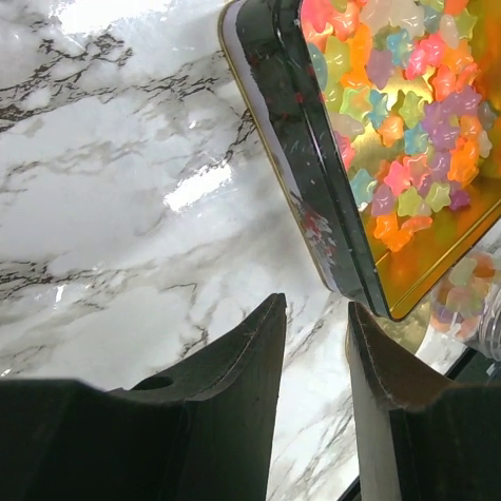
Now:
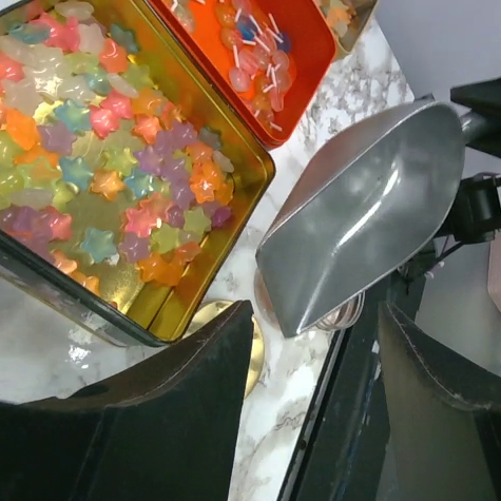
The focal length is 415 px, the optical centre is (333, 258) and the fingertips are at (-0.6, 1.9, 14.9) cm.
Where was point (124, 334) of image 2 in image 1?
[355, 278]
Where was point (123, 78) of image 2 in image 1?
[455, 24]
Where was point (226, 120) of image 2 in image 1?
out of view
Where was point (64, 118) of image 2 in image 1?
[394, 49]
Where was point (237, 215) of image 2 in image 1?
[473, 208]
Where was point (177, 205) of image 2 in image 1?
[431, 174]
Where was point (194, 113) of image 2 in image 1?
[483, 82]
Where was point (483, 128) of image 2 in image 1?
out of view
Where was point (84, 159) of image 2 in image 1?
[388, 98]
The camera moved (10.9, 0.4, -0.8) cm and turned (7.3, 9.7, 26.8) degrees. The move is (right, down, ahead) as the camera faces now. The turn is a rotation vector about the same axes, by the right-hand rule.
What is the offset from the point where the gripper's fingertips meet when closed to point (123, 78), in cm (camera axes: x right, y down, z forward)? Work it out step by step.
Same point in image 1: (455, 24)
Lens distortion: small
Without the rotation = (455, 24) rotated by (-7.3, -9.7, -26.8) degrees = (282, 79)
Disparity in x = 282 − 123 = 159 px
Pixels from centre = 282 − 333 = -51 px
Depth = (focal length × move right − pixels from centre × move ahead) ÷ disparity = (415 × 10.9 − (-51) × (-0.8)) ÷ 159 = (4523.5 − 40.8) ÷ 159 = 4482.7 ÷ 159 = 28.2 cm
Right of the camera ≈ -14.4 cm
Down from the camera ≈ -12.4 cm
Offset = (right, down, depth) − fingertips = (-14.4, -12.4, 28.2) − (-0.6, 1.9, 14.9) = (-13.8, -14.3, 13.3) cm
Between the fingers? no
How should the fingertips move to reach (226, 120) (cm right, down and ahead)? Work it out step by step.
Same point in image 1: out of view, so can't triangulate
Depth ≈ 31.5 cm
Right of the camera = (x − centre x) × depth ÷ focal length = (226 − 333) × 31.5 ÷ 415 = -8.1 cm
Down from the camera = (y − centre y) × depth ÷ focal length = (120 − 258) × 31.5 ÷ 415 = -10.5 cm
Offset = (right, down, depth) − fingertips = (-8.1, -10.5, 31.5) − (-0.6, 1.9, 14.9) = (-7.5, -12.4, 16.6) cm
Between the fingers? no
